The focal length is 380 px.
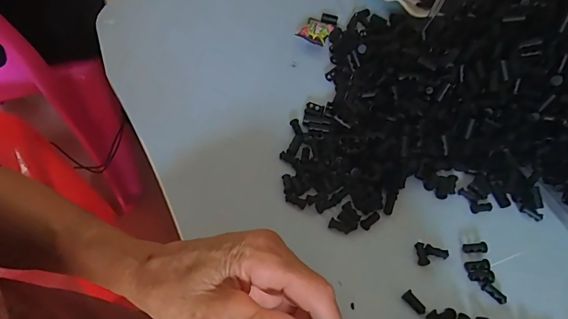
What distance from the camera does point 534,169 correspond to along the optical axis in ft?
1.02

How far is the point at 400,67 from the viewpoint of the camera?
35.3 centimetres

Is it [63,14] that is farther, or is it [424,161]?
[63,14]

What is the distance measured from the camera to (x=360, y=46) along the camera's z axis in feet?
1.23

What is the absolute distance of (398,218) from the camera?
0.969 ft

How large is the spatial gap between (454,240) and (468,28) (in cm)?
19.0

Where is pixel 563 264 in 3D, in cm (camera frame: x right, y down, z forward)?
(20.7, 7.8, 28.3)

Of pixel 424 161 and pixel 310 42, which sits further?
pixel 310 42

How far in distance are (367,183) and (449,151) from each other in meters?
0.08

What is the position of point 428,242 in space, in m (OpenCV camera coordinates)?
(0.106, 0.061, 0.282)

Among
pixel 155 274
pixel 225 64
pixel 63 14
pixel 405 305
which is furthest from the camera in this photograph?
pixel 63 14

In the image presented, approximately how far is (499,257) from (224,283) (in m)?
0.20

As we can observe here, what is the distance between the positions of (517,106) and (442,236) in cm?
13.4

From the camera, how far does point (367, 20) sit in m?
0.43

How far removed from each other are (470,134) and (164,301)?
26.9 centimetres

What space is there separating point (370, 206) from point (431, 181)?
59 mm

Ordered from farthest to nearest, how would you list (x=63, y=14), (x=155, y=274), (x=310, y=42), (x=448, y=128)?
(x=63, y=14), (x=310, y=42), (x=448, y=128), (x=155, y=274)

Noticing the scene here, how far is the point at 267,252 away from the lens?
207 mm

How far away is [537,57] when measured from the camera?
0.32 metres

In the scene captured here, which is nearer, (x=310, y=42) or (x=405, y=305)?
(x=405, y=305)

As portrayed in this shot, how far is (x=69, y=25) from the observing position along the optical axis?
749 mm

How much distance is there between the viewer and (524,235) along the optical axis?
0.29m

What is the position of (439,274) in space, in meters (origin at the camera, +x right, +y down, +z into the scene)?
(0.110, 0.082, 0.273)
